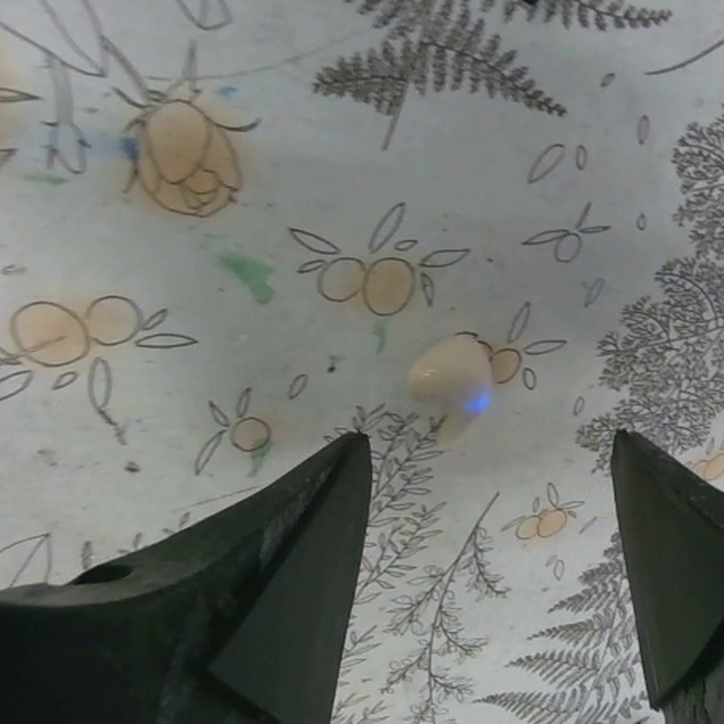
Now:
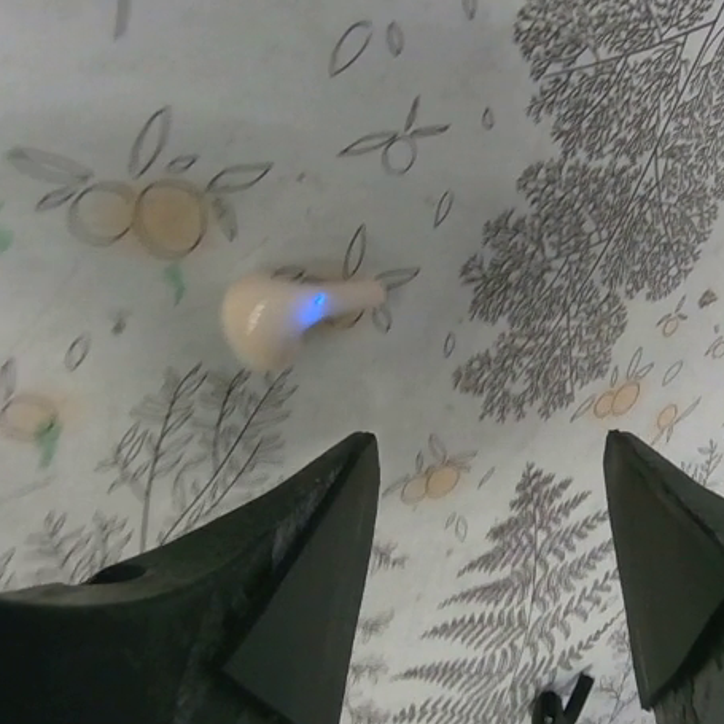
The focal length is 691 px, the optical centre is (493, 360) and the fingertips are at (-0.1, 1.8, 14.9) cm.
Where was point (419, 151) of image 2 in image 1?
[583, 245]
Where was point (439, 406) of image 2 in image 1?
[561, 458]
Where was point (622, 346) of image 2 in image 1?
[721, 420]
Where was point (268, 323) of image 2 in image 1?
[439, 375]
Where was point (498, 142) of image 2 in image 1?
[646, 241]
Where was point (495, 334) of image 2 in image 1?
[617, 400]
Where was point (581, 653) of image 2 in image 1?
[641, 703]
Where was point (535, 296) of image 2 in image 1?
[655, 370]
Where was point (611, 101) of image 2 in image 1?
out of view
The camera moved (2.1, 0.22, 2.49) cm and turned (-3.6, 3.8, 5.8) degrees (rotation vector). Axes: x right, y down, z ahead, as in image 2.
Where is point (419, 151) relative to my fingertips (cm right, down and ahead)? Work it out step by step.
Same point in image 1: (583, 245)
Lens distortion: small
Corrected for the turn = (583, 245) rotated by (3.6, -3.8, -5.8) degrees = (523, 194)
Parallax in x = 523 - 419 = 104 px
Pixels from centre = 523 - 493 = 30 px
Depth = (focal length * move right - pixels from centre * move ahead) / parallax = (691 * 2.1 - 30 * 2.49) / 104 = (1451.1 - 74.7) / 104 = 1376.4 / 104 = 13.2 cm
Right of the camera = (x - centre x) * depth / focal length = (419 - 493) * 13.2 / 691 = -1.4 cm
Down from the camera = (y - centre y) * depth / focal length = (151 - 360) * 13.2 / 691 = -4.0 cm
Offset = (right, down, depth) - fingertips = (-1.4, -4.0, 13.2) - (-0.1, 1.8, 14.9) = (-1.3, -5.8, -1.7) cm
Between the fingers? no
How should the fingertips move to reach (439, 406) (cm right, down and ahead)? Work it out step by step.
Same point in image 1: (561, 458)
Lens distortion: small
Corrected for the turn = (561, 458) rotated by (3.6, -3.8, -5.8) degrees = (522, 409)
Parallax in x = 522 - 439 = 83 px
Pixels from centre = 522 - 493 = 29 px
Depth = (focal length * move right - pixels from centre * move ahead) / parallax = (691 * 2.1 - 29 * 2.49) / 83 = (1451.1 - 72.21) / 83 = 1378.89 / 83 = 16.6 cm
Right of the camera = (x - centre x) * depth / focal length = (439 - 493) * 16.6 / 691 = -1.3 cm
Down from the camera = (y - centre y) * depth / focal length = (406 - 360) * 16.6 / 691 = 1.1 cm
Offset = (right, down, depth) - fingertips = (-1.3, 1.1, 16.6) - (-0.1, 1.8, 14.9) = (-1.2, -0.7, 1.7) cm
Between the fingers? no
